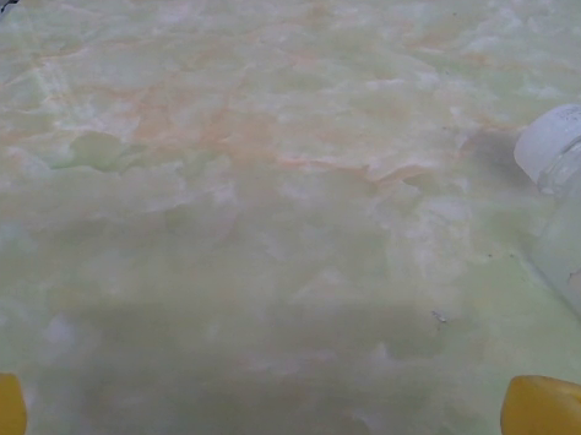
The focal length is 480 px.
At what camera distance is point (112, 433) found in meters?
0.15

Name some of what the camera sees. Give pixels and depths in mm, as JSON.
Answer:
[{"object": "white cap", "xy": [560, 143], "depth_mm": 177}]

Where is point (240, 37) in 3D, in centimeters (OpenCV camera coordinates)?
(-3.1, -11.3, 30.1)

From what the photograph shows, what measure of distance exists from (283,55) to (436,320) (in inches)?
7.19

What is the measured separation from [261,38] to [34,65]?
0.463ft

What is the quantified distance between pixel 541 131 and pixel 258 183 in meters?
0.11

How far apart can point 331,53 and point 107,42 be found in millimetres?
143

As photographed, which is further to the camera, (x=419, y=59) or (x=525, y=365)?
(x=419, y=59)

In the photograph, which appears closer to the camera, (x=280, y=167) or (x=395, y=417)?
(x=395, y=417)

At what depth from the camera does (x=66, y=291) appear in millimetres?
181

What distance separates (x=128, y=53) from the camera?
0.955 feet

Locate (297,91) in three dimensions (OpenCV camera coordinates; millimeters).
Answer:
(3, -69, 264)

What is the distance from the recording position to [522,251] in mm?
194

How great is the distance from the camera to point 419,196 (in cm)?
21.3

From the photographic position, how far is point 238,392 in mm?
157

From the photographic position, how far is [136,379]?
0.521ft

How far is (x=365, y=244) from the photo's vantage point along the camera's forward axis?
0.20 metres

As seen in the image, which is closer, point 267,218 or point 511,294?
point 511,294
